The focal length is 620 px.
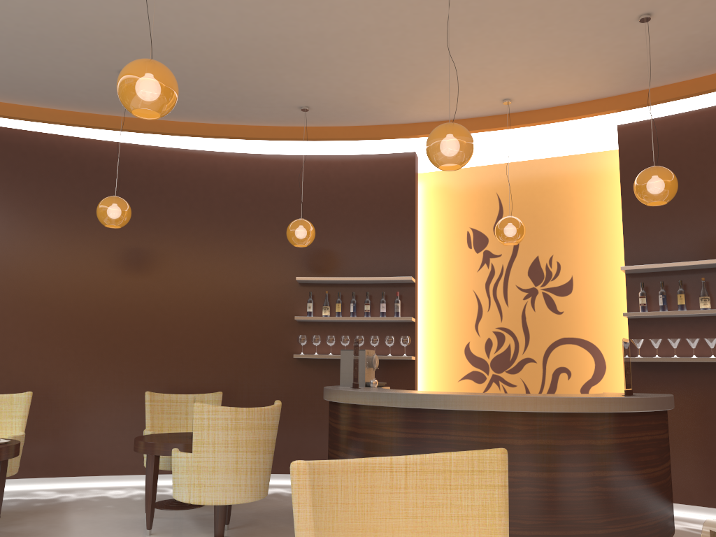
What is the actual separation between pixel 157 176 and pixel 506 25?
168 inches

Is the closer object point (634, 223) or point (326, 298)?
point (634, 223)

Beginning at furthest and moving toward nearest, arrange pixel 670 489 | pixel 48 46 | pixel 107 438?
pixel 107 438, pixel 48 46, pixel 670 489

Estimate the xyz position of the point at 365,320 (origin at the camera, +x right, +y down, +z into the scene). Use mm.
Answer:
(82, 578, 6885)

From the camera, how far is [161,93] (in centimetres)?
304

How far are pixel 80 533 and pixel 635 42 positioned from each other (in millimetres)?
5923

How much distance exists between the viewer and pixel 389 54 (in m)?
5.47

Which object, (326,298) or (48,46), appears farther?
(326,298)

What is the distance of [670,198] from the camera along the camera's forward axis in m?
4.52

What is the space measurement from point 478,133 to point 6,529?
5762 millimetres

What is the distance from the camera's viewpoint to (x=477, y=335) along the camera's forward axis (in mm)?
7445

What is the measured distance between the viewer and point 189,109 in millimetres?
6697

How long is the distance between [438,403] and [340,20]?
3065mm

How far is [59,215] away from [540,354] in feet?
18.4

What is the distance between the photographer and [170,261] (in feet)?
23.3

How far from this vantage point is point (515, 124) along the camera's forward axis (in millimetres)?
6618

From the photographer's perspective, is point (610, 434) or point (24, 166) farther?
point (24, 166)

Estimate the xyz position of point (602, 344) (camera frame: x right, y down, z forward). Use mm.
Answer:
(2702, 839, 6857)

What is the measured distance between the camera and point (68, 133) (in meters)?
7.11

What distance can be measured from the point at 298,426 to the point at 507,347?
259cm

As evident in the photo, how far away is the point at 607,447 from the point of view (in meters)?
4.13

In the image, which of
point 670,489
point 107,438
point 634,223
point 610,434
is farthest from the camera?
point 107,438

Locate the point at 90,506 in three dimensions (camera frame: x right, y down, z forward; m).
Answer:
(-2.41, 2.14, 5.58)
